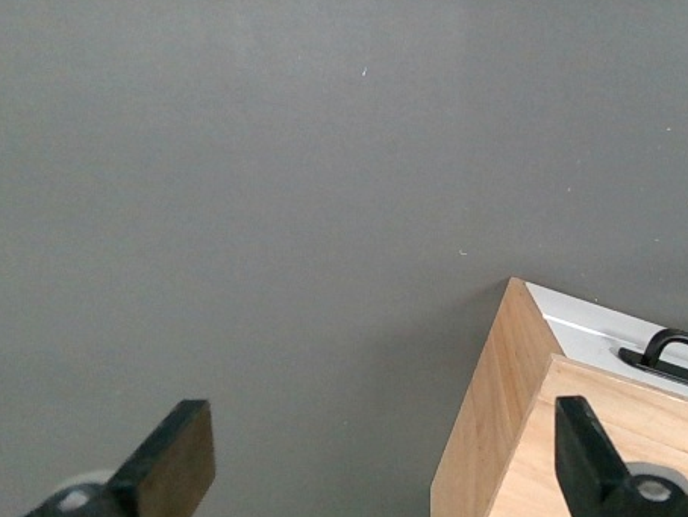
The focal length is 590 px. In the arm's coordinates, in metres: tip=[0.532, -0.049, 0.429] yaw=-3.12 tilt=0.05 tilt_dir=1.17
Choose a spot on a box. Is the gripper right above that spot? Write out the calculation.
Box: at (540, 452)
Going straight down, the gripper lands at: (421, 218)
Gap right in the picture ≈ 0.087 m
Gap up in the picture ≈ -0.140 m
Picture right, in the arm's axes = (cos(yaw), sin(yaw)) = (cos(-3.12), sin(-3.12)) = (-1.000, -0.022)
Picture up, in the arm's axes = (-sin(yaw), cos(yaw)) = (0.022, -1.000)
Move = gap right × picture right + gap up × picture up = 0.087 × (-1.000, -0.022) + (-0.140) × (0.022, -1.000) = (-0.090, 0.138) m
New position = tip + move = (0.532, -0.049) + (-0.090, 0.138) = (0.442, 0.089) m
Distance to move = √((-0.090)² + 0.138²) = 0.165 m
Lined up (within 0.02 m)? 0.165 ≥ 0.02, so no
